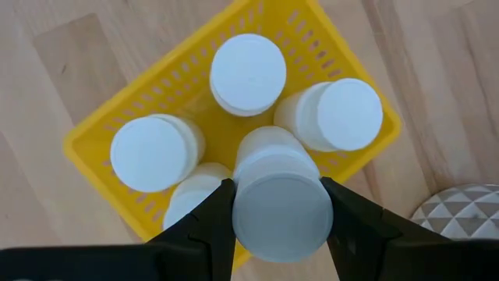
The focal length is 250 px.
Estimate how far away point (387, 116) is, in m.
0.137
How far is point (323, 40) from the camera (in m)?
0.136
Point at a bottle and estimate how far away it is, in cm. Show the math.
Location: (281, 204)
Edges: (235, 194), (327, 194)
Apparent size = 327 - 235 = 92 px
Real size ~ 3.2 cm
Depth = focal length * real size / apparent size = 250 * 3.2 / 92 = 8.7 cm
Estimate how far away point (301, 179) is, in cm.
8.5
